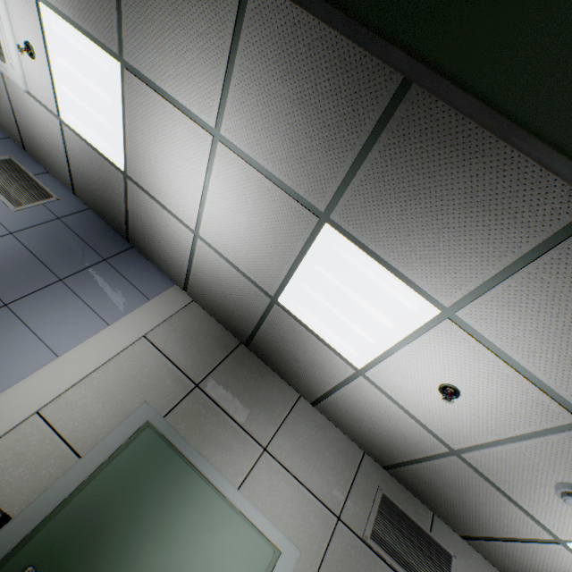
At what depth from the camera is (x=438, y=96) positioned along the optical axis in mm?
391

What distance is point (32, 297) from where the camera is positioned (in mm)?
2834

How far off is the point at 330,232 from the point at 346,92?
2.64 ft

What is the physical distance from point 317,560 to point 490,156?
3208 mm

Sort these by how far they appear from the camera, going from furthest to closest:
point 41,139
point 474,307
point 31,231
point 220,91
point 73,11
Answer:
point 41,139
point 31,231
point 73,11
point 220,91
point 474,307

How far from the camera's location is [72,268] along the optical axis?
10.4ft

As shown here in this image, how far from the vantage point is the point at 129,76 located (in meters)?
2.24

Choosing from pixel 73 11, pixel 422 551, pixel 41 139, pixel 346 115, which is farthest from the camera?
pixel 41 139

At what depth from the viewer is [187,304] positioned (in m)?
3.40

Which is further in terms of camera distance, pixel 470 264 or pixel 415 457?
pixel 415 457

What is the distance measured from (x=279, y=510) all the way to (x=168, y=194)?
10.0 ft

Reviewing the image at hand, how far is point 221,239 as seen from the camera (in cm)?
262

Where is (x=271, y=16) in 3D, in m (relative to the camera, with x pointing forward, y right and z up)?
(1.51, -0.08, 1.42)

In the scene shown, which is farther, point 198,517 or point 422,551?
point 422,551

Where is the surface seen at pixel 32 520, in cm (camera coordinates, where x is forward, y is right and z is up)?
(196, -174, -161)

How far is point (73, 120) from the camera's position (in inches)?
115

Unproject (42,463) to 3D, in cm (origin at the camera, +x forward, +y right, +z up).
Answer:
(216, -184, -134)

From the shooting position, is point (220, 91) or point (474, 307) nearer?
point (474, 307)

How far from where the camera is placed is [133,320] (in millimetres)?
3043

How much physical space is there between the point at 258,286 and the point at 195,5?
196cm

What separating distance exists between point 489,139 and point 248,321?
8.03 ft

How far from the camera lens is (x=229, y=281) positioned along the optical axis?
2893 millimetres

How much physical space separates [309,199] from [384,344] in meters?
1.23
